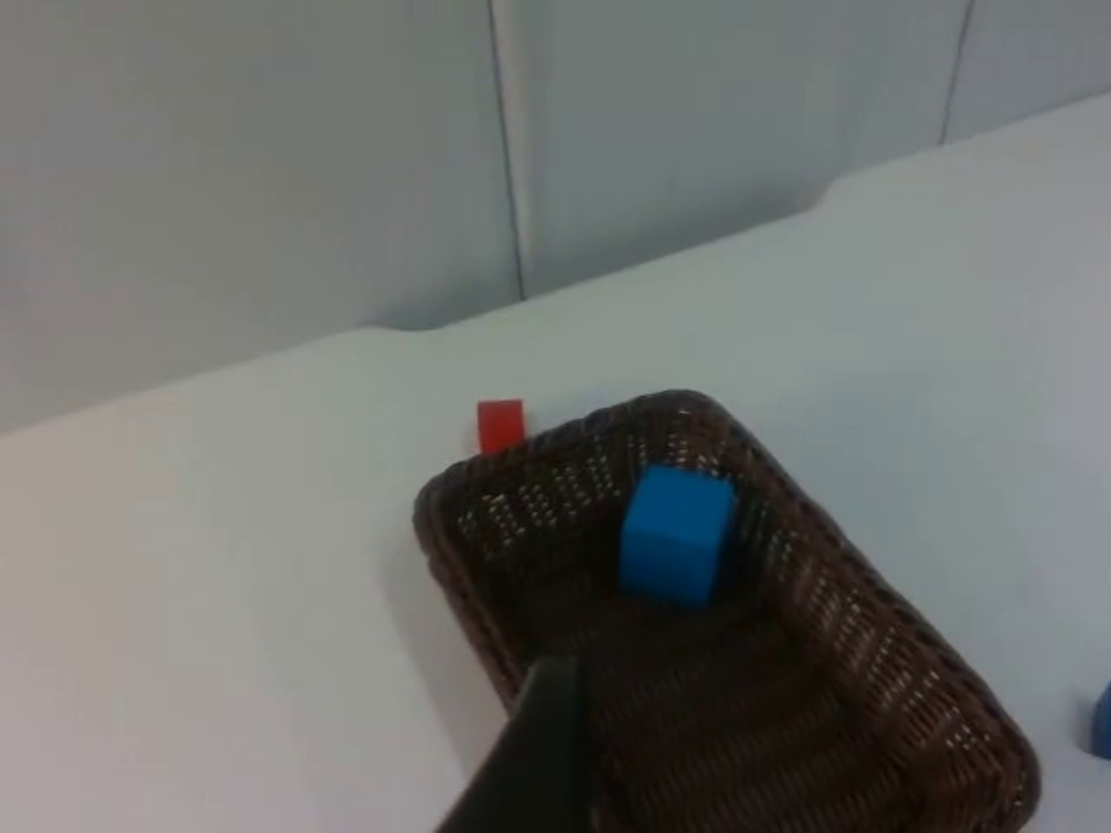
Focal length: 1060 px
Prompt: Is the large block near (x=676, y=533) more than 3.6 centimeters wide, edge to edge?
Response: Yes.

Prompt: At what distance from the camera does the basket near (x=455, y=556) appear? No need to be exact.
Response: Approximately 0.54 meters.

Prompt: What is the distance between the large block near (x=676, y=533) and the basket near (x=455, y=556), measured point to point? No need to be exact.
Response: Approximately 0.11 meters.

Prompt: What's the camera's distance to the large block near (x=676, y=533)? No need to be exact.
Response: Approximately 0.55 meters.

